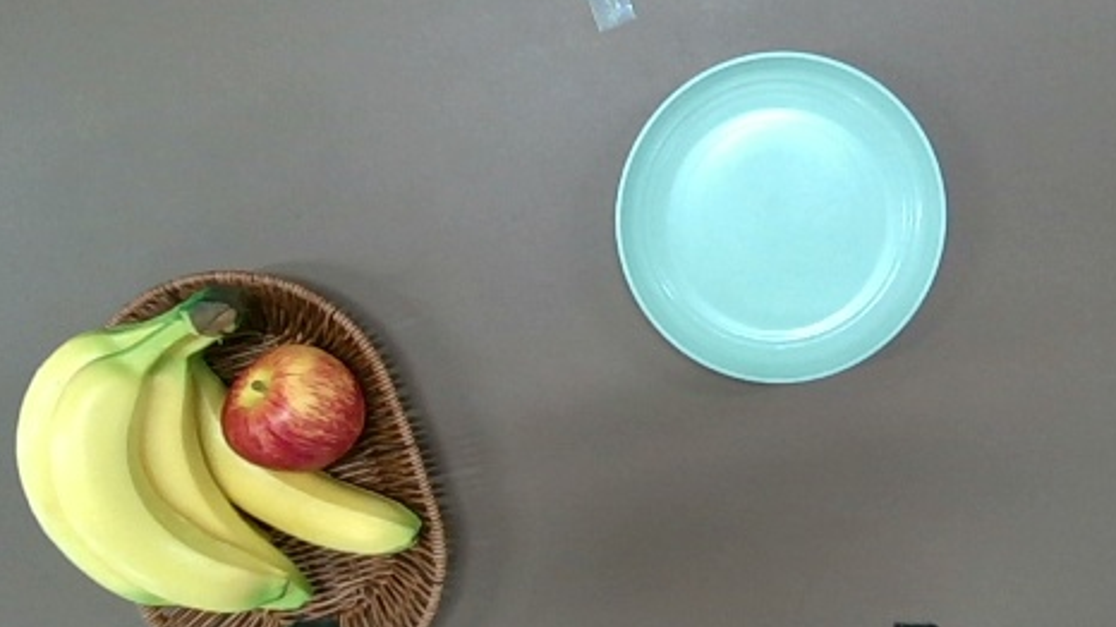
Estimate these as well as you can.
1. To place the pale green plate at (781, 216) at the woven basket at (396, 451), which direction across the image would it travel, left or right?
left
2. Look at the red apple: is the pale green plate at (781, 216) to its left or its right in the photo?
right
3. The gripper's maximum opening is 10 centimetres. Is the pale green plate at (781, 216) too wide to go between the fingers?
Yes.
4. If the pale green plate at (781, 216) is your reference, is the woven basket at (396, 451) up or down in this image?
down
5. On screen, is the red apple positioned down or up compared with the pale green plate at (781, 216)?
down
